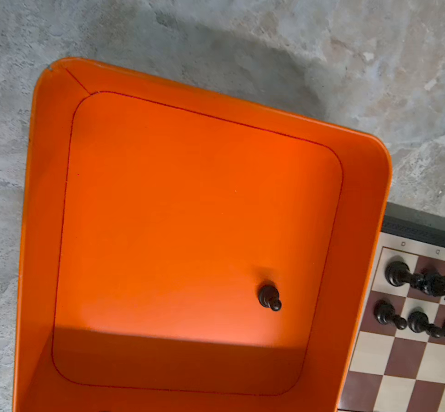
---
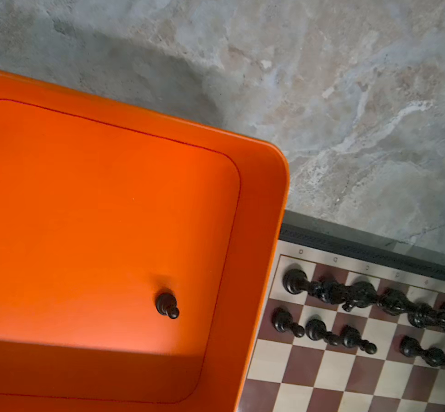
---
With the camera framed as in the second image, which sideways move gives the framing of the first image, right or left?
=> left
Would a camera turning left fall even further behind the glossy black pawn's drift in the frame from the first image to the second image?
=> no
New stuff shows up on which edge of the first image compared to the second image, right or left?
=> left
